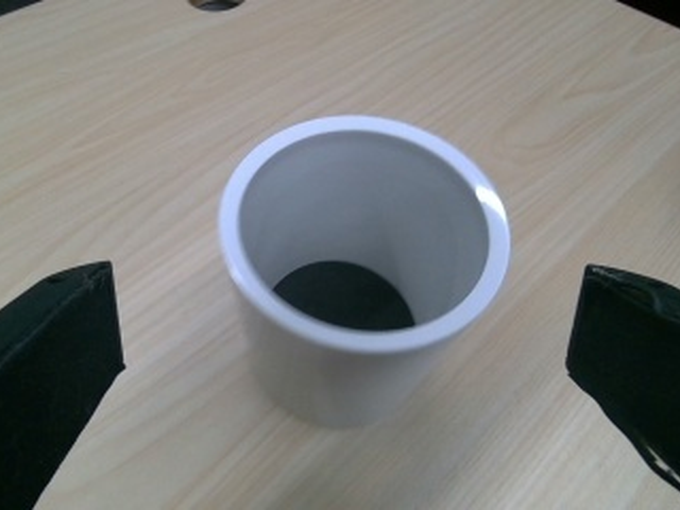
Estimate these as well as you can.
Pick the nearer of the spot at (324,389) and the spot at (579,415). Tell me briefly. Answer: Should be the spot at (324,389).
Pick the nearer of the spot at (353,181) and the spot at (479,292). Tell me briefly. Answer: Should be the spot at (479,292).
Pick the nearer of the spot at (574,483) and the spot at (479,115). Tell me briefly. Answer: Should be the spot at (574,483).
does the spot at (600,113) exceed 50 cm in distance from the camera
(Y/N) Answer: N
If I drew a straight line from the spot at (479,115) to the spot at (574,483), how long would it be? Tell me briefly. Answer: Around 22.0 cm.
